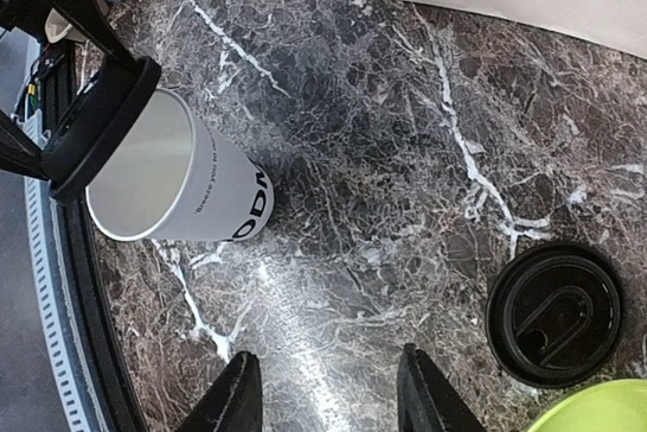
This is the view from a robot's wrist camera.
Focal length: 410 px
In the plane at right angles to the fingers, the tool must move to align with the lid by 3.8 inches to the left and 1.4 inches up.
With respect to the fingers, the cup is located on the left.
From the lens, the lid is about 6.0 inches away.
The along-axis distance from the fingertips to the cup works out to 4.0 inches.
